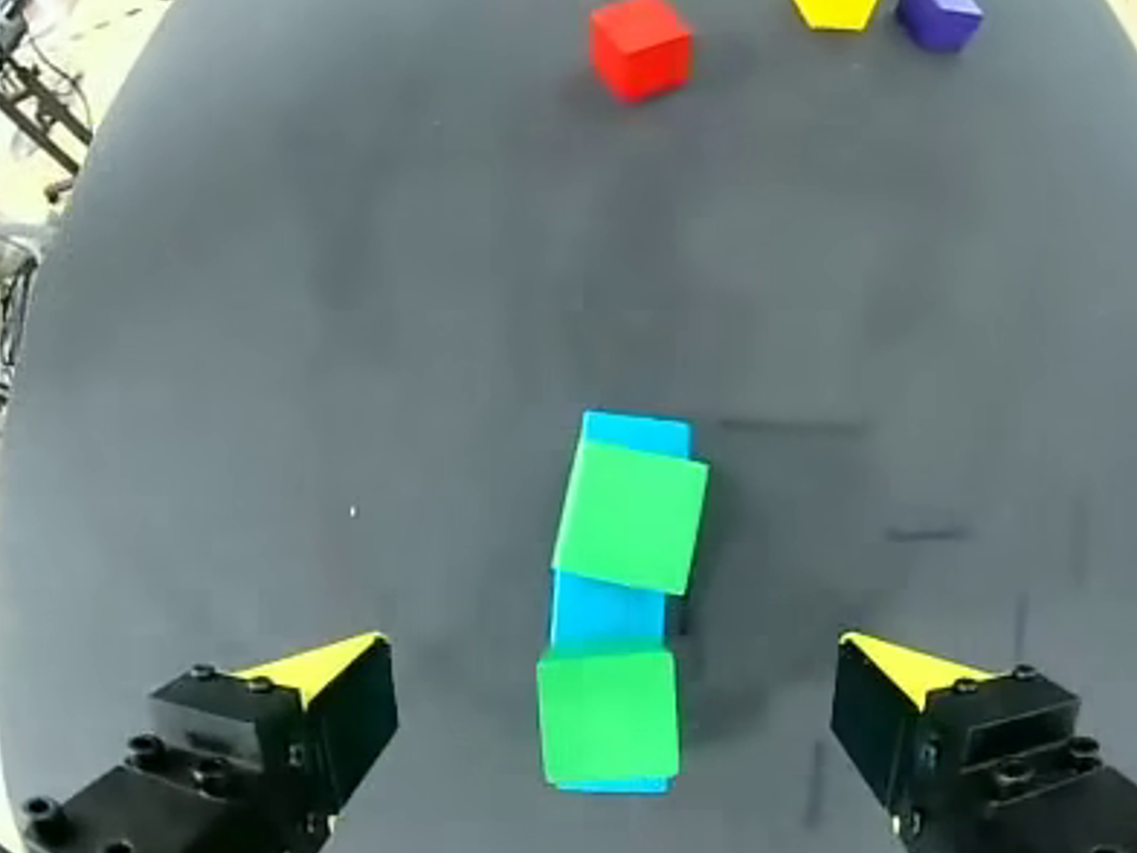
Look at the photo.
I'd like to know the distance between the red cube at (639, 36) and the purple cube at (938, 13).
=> Somewhere around 15.7 cm.
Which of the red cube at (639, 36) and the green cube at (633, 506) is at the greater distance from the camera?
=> The farther one is the red cube.
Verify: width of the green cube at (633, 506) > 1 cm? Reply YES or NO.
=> YES
